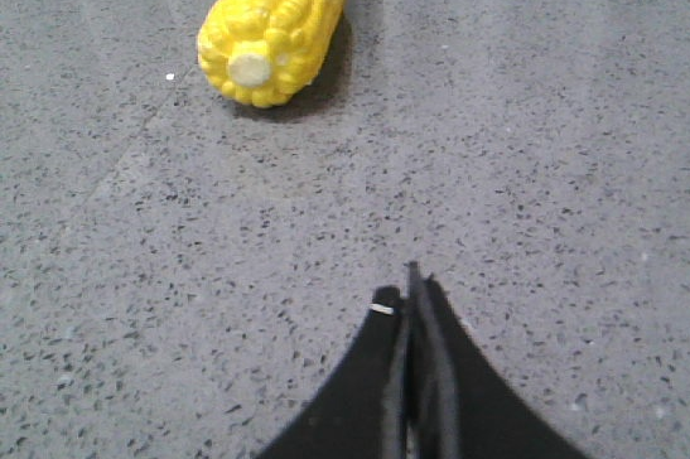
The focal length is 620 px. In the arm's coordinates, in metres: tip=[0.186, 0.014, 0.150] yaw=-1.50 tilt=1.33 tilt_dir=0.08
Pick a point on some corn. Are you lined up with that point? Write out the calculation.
Corn: at (265, 34)
Spot straight below the gripper: (425, 457)
Offset right in the picture ≈ -0.053 m
Offset up in the picture ≈ 0.143 m
Picture right, in the arm's axes = (cos(yaw), sin(yaw)) = (cos(-1.50), sin(-1.50)) = (0.071, -0.997)
Picture up, in the arm's axes = (-sin(yaw), cos(yaw)) = (0.997, 0.071)
Move = offset right × picture right + offset up × picture up = -0.053 × (0.071, -0.997) + 0.143 × (0.997, 0.071) = (0.139, 0.063) m
Goal = tip + move = (0.186, 0.014) + (0.139, 0.063) = (0.325, 0.077) m
Distance to move = √(0.139² + 0.063²) = 0.153 m
Lined up (within 0.02 m)? 0.153 ≥ 0.02, so no
